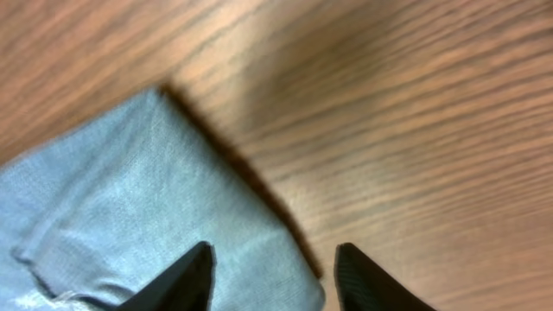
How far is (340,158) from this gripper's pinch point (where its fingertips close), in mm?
77

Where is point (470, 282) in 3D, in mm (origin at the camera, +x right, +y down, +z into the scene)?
(135, 88, 191)

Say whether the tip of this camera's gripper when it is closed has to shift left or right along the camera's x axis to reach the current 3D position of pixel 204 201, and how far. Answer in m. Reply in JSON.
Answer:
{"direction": "left", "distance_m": 0.038}

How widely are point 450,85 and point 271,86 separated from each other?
8.6 cm

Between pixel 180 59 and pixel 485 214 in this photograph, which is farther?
pixel 485 214

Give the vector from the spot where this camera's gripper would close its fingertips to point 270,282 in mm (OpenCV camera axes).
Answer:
(-2, 50, 89)

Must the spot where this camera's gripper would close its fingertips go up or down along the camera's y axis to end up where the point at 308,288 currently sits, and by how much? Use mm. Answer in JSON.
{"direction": "down", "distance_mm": 56}

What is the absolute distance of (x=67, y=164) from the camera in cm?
15.7

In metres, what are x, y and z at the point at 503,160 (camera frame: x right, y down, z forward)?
(0.124, 0.003, 0.150)

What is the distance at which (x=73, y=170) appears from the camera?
0.519 feet

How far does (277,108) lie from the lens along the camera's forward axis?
14.4cm

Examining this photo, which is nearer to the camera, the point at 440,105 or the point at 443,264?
the point at 440,105

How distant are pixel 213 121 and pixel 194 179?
0.032 meters

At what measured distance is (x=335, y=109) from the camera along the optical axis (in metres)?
0.142

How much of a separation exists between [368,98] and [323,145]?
0.033 m

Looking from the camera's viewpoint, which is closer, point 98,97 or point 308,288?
point 98,97

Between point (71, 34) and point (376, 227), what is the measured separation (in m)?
0.195

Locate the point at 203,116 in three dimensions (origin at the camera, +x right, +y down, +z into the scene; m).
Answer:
(-0.037, -0.020, 0.147)

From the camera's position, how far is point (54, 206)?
0.548 feet

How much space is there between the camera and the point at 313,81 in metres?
0.137

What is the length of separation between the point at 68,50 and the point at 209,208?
0.348ft

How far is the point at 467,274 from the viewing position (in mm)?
188

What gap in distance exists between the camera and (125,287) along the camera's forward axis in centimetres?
18.6

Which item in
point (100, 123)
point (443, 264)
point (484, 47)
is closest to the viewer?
point (484, 47)

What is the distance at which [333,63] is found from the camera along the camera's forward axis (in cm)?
13.3

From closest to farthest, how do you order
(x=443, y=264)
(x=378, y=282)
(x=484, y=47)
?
(x=378, y=282) < (x=484, y=47) < (x=443, y=264)
